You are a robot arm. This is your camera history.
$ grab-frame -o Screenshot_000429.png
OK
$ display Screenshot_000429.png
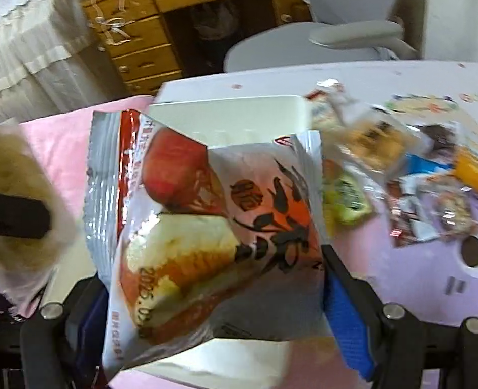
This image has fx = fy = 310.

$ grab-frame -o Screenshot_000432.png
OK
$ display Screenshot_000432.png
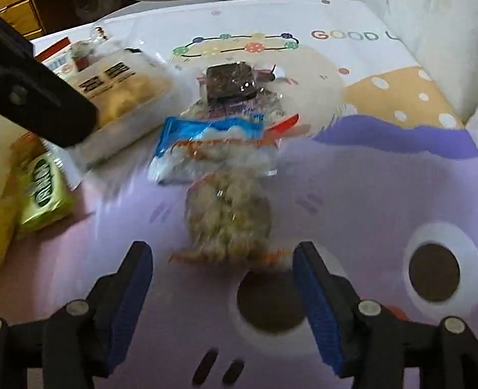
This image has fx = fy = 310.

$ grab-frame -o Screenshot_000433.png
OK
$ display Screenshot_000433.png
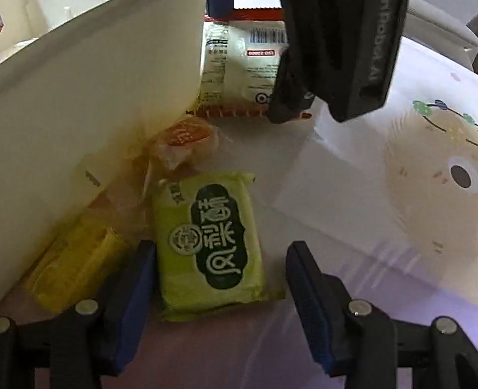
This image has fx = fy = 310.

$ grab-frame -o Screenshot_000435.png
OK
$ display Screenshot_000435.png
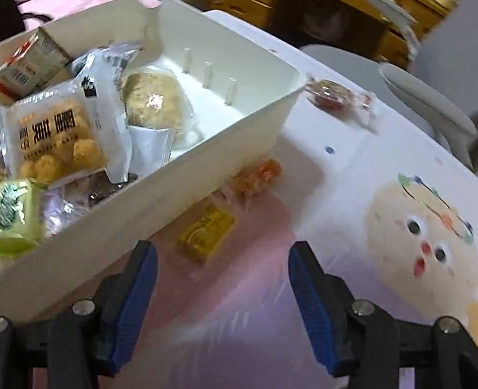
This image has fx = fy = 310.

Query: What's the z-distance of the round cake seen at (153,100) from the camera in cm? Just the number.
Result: 28.3
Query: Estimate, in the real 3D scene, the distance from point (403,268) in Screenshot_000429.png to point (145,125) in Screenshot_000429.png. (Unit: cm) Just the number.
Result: 30.8
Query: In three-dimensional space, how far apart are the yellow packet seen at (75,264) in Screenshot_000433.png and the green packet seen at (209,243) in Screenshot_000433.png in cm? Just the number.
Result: 5.4
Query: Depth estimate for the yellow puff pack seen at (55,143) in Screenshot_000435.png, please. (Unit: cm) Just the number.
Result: 20.5
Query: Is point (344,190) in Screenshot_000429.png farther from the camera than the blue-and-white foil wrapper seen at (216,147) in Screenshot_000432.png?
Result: Yes.
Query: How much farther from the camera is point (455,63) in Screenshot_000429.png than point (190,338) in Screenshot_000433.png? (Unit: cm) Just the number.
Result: 33.6
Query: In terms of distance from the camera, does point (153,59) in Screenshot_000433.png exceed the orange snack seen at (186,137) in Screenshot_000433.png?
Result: No.
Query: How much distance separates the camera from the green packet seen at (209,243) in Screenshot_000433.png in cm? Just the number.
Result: 11.6
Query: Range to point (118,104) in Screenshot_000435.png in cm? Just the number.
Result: 22.7
